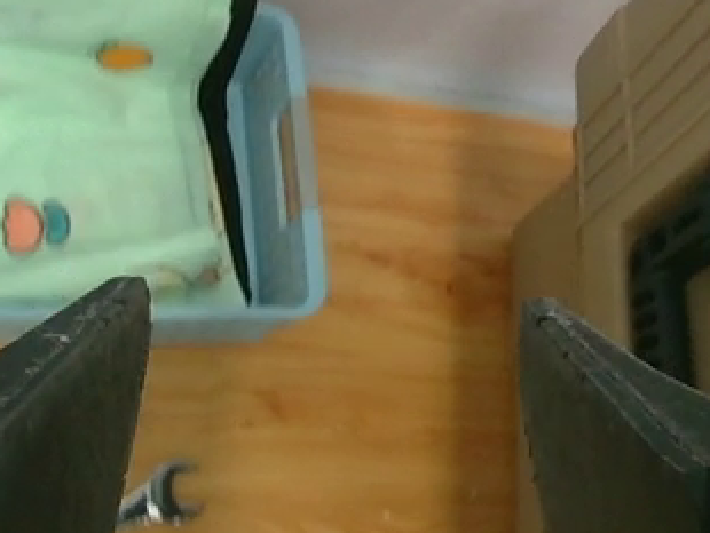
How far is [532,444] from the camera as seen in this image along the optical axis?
0.14 m

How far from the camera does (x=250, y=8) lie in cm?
54.4

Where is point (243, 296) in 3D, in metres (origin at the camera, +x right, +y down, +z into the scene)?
(-0.069, 0.018, 0.559)

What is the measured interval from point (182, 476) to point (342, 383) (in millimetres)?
119

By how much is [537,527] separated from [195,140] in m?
0.32

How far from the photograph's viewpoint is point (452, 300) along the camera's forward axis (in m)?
0.64

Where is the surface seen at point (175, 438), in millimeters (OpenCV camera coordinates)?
(-106, 100, 534)

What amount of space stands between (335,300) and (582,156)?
0.688 feet

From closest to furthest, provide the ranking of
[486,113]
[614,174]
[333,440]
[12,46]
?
1. [614,174]
2. [12,46]
3. [333,440]
4. [486,113]

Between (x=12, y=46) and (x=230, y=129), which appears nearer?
(x=12, y=46)

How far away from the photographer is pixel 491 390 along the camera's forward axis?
0.63 metres

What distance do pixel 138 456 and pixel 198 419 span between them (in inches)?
1.62

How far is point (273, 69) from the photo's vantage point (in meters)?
0.57

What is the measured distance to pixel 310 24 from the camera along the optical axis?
0.63 m

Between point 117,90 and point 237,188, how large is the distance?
9.9cm

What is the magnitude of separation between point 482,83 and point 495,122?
33 mm

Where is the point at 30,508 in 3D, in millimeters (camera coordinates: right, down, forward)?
(-35, 26, 97)

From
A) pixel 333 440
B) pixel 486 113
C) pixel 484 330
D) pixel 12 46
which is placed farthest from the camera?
pixel 486 113

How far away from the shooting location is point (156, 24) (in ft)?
1.70

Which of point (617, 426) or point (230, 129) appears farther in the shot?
point (230, 129)

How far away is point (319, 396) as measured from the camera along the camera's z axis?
57.8 centimetres

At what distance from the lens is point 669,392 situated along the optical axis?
0.10m
